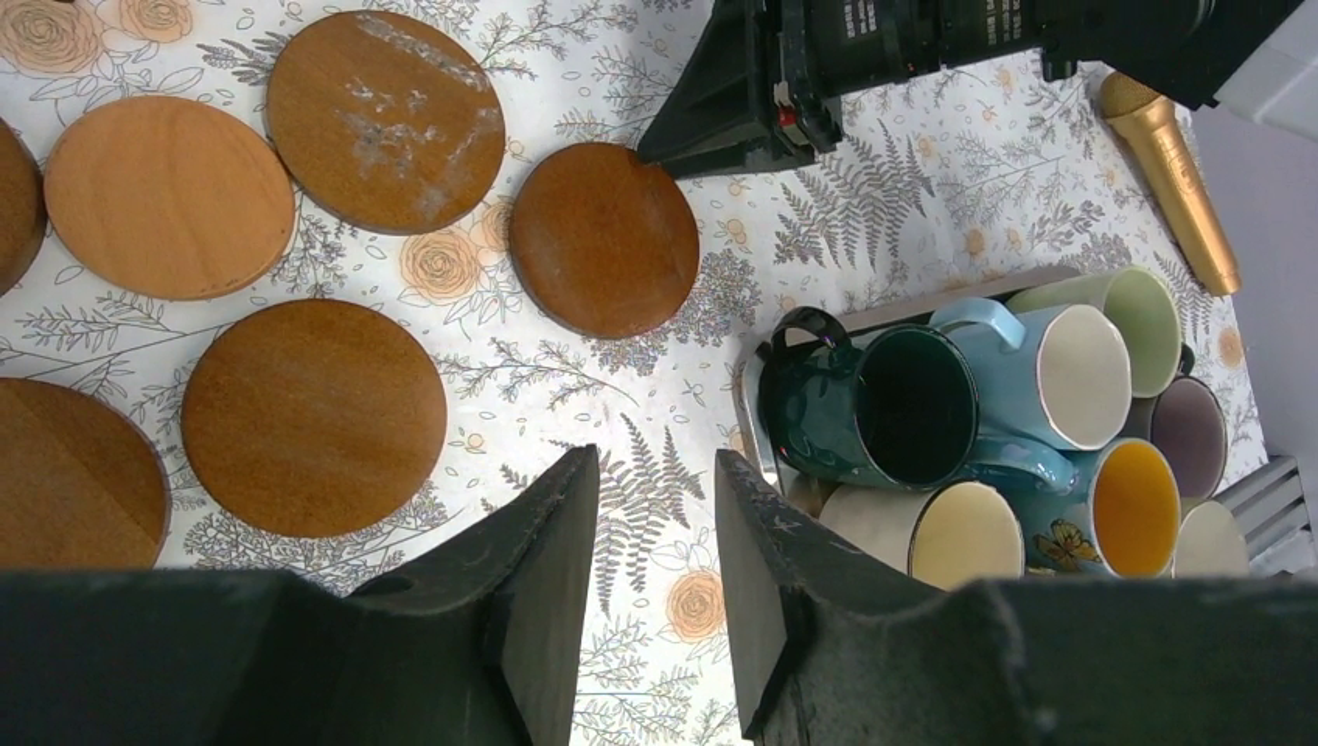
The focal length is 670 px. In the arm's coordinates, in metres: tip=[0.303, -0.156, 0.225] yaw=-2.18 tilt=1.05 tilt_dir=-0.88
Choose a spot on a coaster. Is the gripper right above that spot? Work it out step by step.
Coaster: pixel (313, 400)
Where the gripper would land: (482, 461)
Gap right in the picture ≈ -0.078 m
Gap up in the picture ≈ 0.028 m
Picture right, in the arm's axes = (cos(yaw), sin(yaw)) = (cos(-2.18), sin(-2.18)) = (-0.572, -0.820)
Picture up, in the arm's axes = (-sin(yaw), cos(yaw)) = (0.820, -0.572)
Move = gap right · picture right + gap up · picture up = -0.078 · (-0.572, -0.820) + 0.028 · (0.820, -0.572) = (0.068, 0.048) m
Goal = tip + move = (0.303, -0.156) + (0.068, 0.048) = (0.371, -0.108) m
Length of the move = √(0.068² + 0.048²) = 0.083 m
Lined up (within 0.02 m)? 0.083 ≥ 0.02, so no
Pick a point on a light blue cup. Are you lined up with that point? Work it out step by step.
Light blue cup: pixel (1045, 356)
Where the gripper would land: (482, 461)
Gap right in the picture ≈ 0.288 m
Gap up in the picture ≈ 0.059 m
Picture right, in the arm's axes = (cos(yaw), sin(yaw)) = (cos(-2.18), sin(-2.18)) = (-0.572, -0.820)
Picture up, in the arm's axes = (-sin(yaw), cos(yaw)) = (0.820, -0.572)
Move = gap right · picture right + gap up · picture up = 0.288 · (-0.572, -0.820) + 0.059 · (0.820, -0.572) = (-0.116, -0.270) m
Goal = tip + move = (0.303, -0.156) + (-0.116, -0.270) = (0.187, -0.426) m
Length of the move = √((-0.116)² + (-0.270)²) = 0.294 m
Lined up (within 0.02 m)? 0.294 ≥ 0.02, so no
